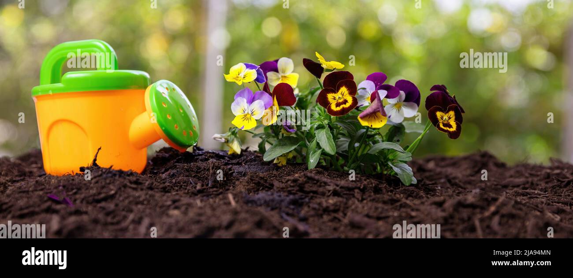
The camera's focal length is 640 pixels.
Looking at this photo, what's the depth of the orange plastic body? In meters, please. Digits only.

0.638

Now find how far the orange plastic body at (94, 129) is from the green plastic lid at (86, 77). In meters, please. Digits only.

0.052

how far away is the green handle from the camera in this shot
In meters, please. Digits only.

0.665

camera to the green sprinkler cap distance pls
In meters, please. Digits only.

0.643

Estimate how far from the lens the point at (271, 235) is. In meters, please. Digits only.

0.492

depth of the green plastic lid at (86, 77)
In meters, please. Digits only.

0.628

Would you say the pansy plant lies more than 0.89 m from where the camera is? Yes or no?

No.

